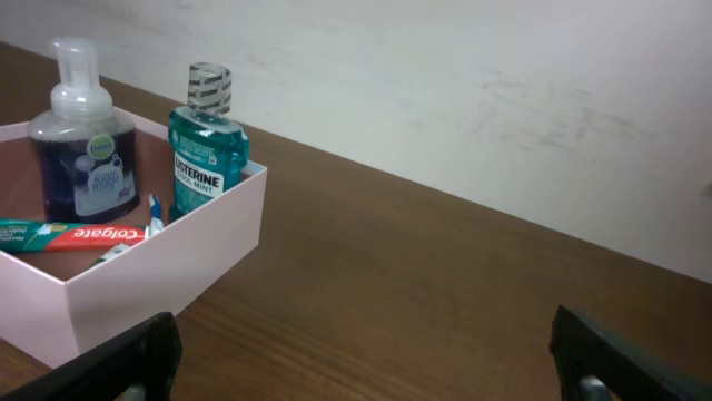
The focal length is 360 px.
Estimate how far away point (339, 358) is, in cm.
28.9
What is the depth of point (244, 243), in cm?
35.6
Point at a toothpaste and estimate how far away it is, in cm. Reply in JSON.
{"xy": [26, 235], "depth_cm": 29.7}
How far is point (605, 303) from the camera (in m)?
0.448
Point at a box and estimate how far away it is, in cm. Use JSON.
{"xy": [70, 305], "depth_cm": 18.9}
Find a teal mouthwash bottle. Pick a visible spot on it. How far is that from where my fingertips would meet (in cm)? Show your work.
Where the fingertips would meet: at (351, 332), depth ~ 9.5 cm
Teal mouthwash bottle: at (206, 137), depth ~ 29.0 cm
Ahead = object depth - fingertip depth = 29.0 - 9.5 = 19.5 cm
Right of the fingertips ~ -11.8 cm
Down from the fingertips ~ -8.4 cm
Total distance = sqrt(ahead**2 + right**2 + down**2) = sqrt(19.5**2 + (-11.8)**2 + (-8.4)**2) = 24.3 cm
